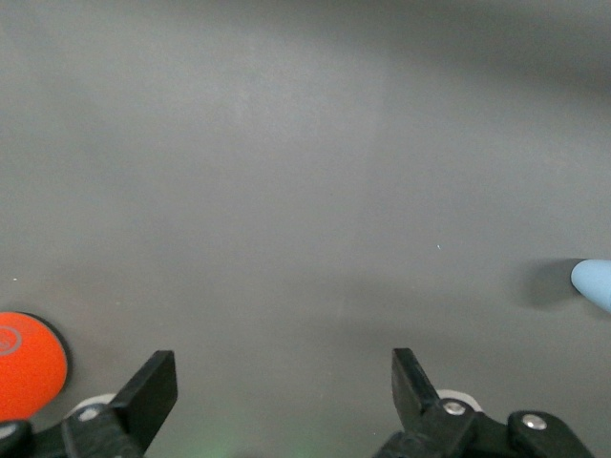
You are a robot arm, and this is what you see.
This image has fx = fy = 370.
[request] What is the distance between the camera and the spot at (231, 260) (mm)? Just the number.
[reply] 614
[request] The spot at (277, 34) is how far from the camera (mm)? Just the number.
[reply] 552
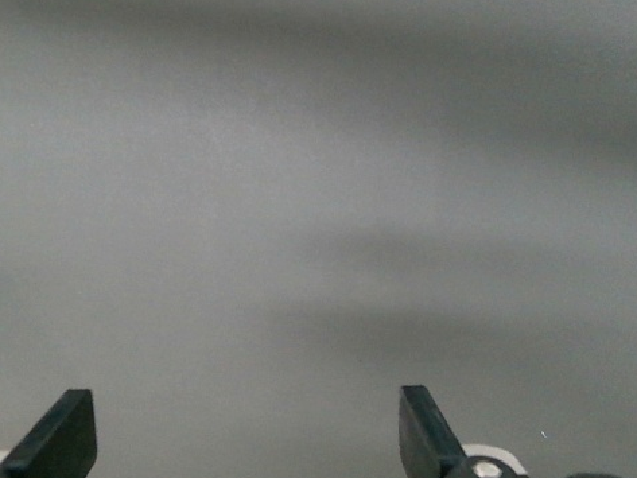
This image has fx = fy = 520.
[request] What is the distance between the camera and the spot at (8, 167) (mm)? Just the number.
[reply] 485
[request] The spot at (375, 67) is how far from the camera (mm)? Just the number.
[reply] 465
